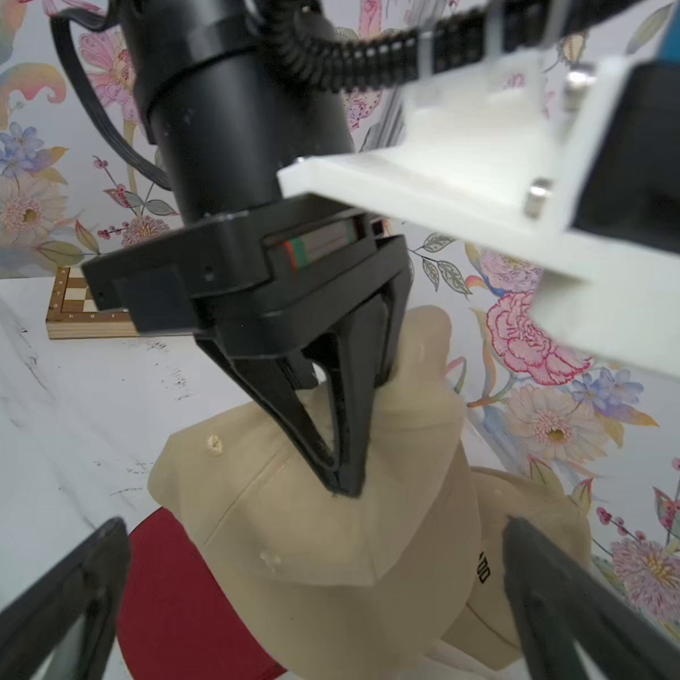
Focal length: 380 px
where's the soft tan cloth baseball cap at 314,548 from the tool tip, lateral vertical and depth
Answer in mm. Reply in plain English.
1 mm left, 54 mm down and 36 mm forward in the hand's frame.

